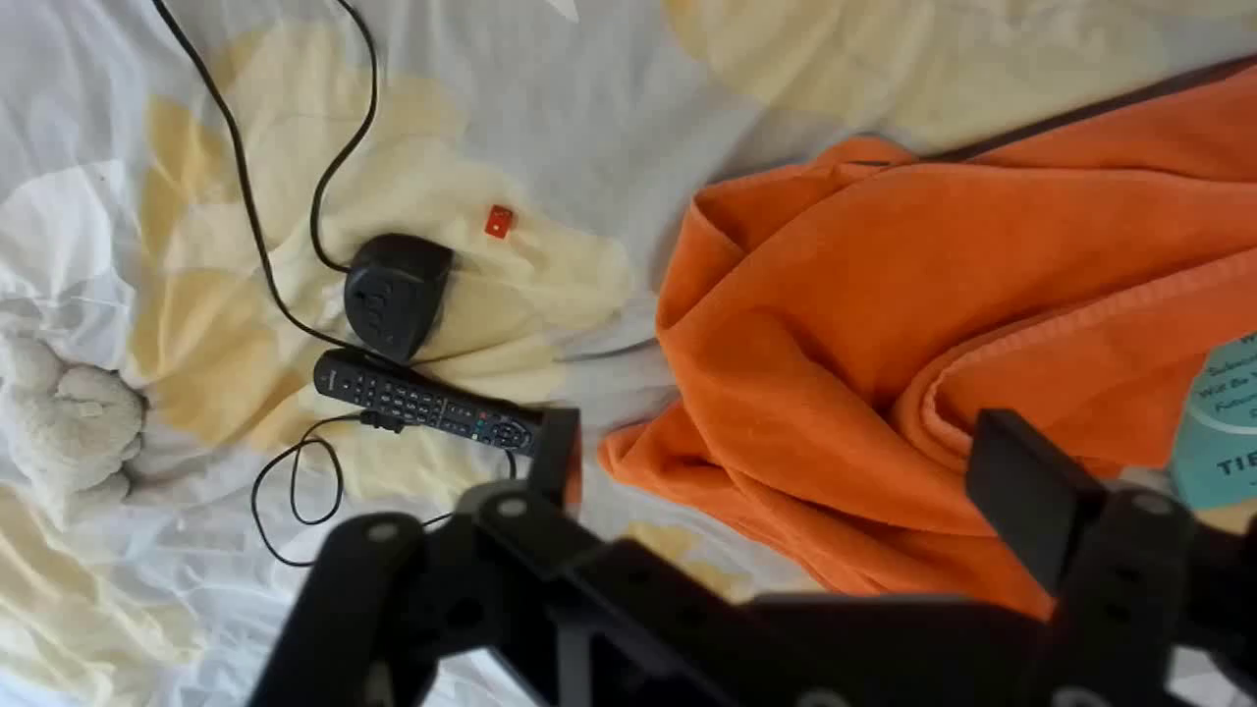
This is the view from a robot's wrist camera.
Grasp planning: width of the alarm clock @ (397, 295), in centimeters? Somewhere near 7.1 cm.
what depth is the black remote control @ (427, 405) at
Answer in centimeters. 59.6 cm.
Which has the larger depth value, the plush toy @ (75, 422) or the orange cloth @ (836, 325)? The farther one is the plush toy.
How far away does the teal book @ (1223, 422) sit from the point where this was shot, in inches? The camera is 19.9 in from the teal book @ (1223, 422).
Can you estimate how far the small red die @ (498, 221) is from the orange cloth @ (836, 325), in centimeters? Straight line: 23.9 cm.
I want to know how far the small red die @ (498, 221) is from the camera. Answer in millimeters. The camera is 498 mm from the small red die @ (498, 221).
